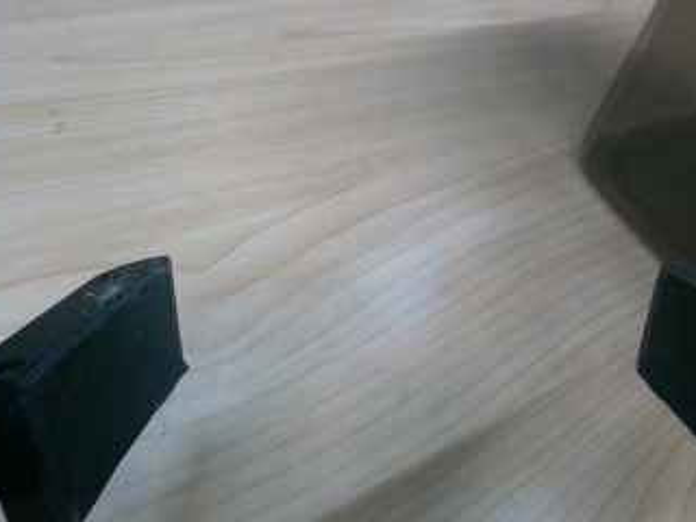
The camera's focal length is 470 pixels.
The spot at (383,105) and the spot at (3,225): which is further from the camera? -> The spot at (383,105).
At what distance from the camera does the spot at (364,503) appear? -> Around 0.107 meters.
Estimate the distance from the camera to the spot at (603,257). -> Around 0.161 meters.
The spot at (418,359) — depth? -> Around 0.130 meters.
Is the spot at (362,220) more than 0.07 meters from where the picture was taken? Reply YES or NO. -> YES.
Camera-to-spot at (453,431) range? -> Around 0.119 meters.
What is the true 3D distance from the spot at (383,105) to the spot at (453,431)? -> Around 0.130 meters.
